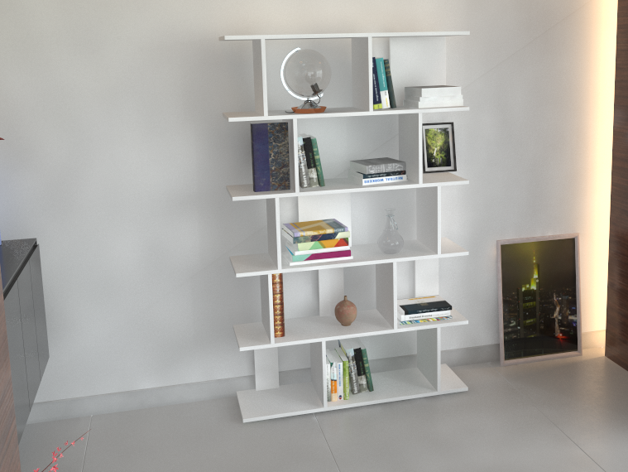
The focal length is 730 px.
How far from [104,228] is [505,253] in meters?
2.11

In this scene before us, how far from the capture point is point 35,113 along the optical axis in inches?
131

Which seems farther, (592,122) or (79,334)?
(592,122)

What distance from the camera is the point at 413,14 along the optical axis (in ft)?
11.8

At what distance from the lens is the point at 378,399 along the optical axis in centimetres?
371

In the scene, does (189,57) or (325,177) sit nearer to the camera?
(189,57)

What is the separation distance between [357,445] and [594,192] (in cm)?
193

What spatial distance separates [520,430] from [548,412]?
0.77ft

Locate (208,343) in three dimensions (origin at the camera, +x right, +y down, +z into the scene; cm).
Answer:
(-53, 54, 378)

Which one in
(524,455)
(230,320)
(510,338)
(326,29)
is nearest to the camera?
(524,455)

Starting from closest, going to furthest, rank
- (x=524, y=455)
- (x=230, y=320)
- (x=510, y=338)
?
(x=524, y=455), (x=230, y=320), (x=510, y=338)

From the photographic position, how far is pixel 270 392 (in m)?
3.83

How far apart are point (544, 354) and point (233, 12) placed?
2513mm

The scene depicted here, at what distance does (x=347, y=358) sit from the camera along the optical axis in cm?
370

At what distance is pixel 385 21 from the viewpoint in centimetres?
357

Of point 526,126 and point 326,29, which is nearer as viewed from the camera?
point 326,29

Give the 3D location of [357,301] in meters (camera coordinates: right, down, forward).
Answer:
(0.23, 0.34, 3.90)

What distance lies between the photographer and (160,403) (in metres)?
3.79

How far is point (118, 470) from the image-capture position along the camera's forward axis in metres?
3.25

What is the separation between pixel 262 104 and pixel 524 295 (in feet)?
6.08

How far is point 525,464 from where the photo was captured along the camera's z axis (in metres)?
3.16

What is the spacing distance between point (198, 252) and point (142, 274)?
288 millimetres

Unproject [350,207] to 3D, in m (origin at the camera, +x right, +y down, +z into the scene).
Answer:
(0.19, -0.15, 3.73)
